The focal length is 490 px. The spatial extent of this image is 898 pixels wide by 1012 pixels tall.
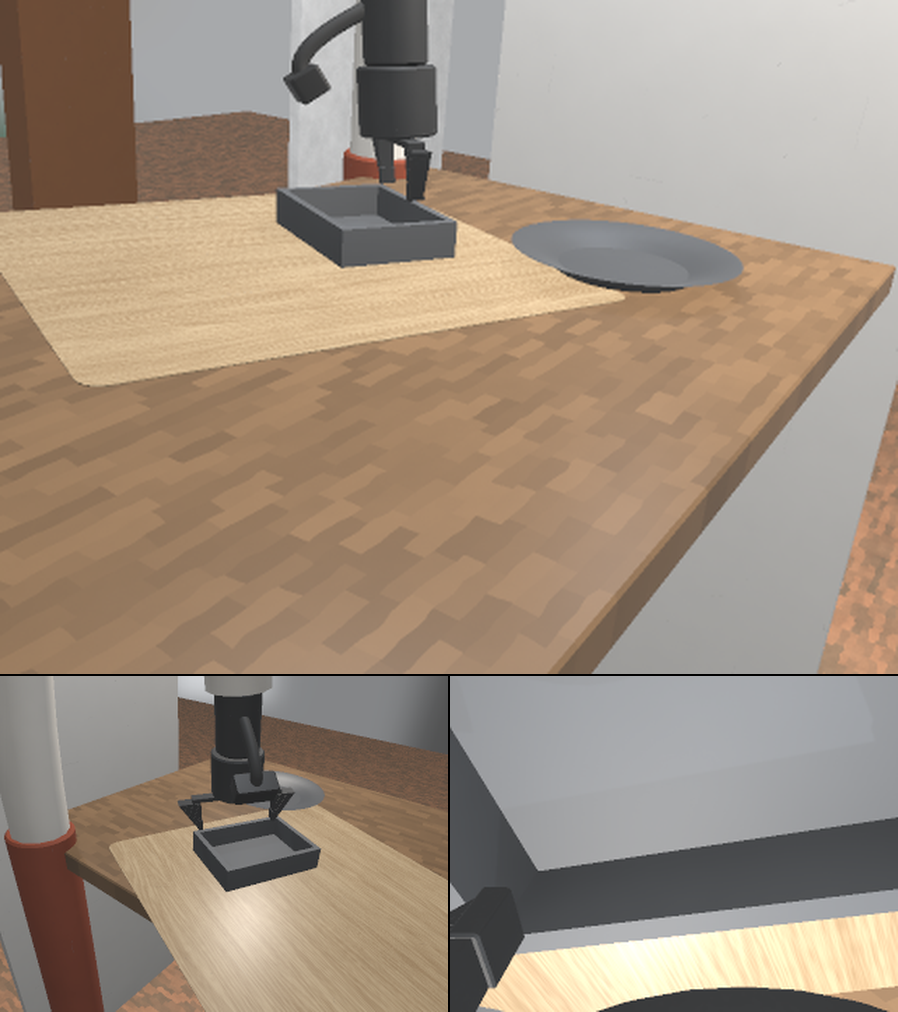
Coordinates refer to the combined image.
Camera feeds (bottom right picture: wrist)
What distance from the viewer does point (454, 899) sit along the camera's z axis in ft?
0.439

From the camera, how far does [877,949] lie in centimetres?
15.8

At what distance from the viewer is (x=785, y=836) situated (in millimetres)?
134

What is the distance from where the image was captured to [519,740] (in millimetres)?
135

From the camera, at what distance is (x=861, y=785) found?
0.120 metres

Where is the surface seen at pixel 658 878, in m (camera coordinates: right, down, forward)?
(-0.004, 0.009, 0.138)

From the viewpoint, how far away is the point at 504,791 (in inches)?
5.75

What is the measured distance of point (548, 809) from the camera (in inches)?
5.78

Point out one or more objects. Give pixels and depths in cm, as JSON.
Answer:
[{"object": "tray", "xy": [697, 709], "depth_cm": 11.8}]

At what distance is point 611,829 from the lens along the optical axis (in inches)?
5.76

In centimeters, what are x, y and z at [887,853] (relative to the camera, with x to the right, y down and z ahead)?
(5.2, 0.3, 11.3)
